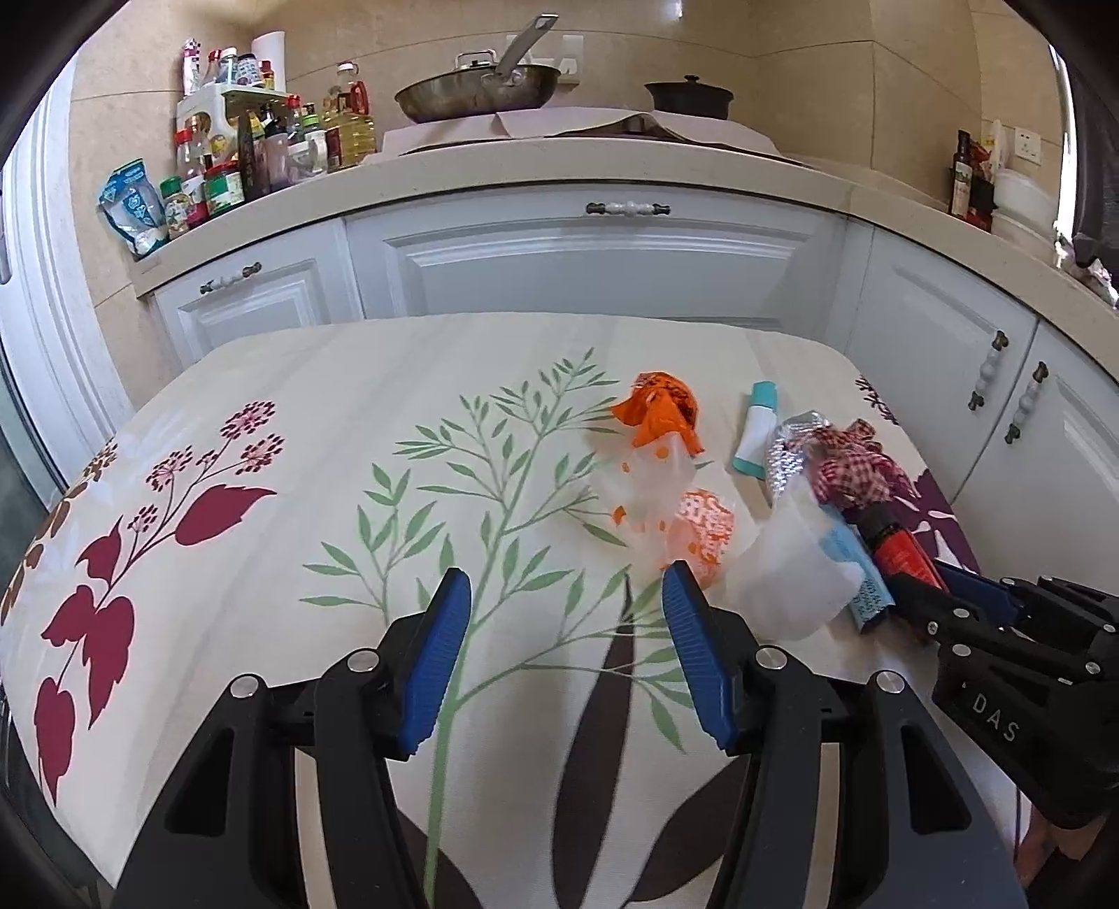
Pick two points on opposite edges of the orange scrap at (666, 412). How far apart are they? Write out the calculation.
Real span ≈ 4.3 cm
Edges: (616, 404), (696, 417)
Span in pixels = sqrt((696 - 616)^2 + (417 - 404)^2) = 81 px
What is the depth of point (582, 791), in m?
0.107
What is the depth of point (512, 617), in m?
0.157
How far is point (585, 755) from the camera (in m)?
0.117
